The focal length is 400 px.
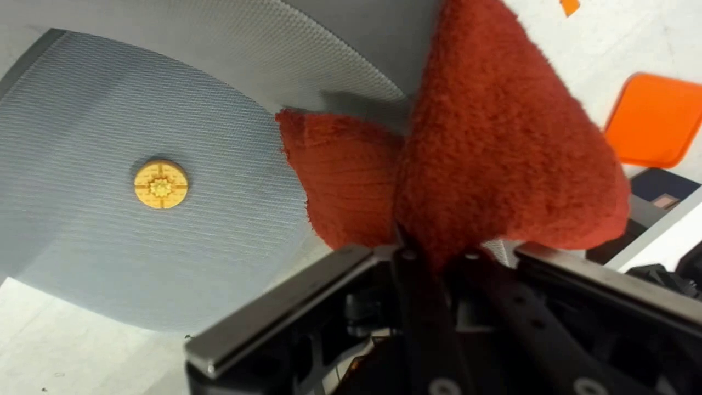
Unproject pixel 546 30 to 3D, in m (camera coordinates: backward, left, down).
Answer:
(-1.097, -0.535, -0.456)

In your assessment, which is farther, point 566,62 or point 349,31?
point 566,62

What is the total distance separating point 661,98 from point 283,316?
1.606 meters

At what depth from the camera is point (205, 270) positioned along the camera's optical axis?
0.705 metres

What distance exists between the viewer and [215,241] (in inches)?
26.92

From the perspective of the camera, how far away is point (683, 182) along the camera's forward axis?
1.321 m

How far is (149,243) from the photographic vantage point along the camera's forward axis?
0.658 m

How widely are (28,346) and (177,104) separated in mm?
1114

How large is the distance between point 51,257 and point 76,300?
0.298 feet

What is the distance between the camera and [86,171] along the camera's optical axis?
22.94 inches

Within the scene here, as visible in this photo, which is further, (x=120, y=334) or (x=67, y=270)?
(x=120, y=334)

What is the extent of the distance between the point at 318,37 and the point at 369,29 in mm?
23

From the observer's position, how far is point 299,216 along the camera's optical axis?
2.300ft

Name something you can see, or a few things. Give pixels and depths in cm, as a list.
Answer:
- seat (164, 264): 68.0 cm
- round yellow disc (161, 185): 60.9 cm

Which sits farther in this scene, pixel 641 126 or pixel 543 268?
pixel 641 126

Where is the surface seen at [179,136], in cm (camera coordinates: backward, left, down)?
(-59.4, 25.3, -9.0)

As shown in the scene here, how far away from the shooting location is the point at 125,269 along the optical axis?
66.8 centimetres

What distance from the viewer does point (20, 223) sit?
593mm
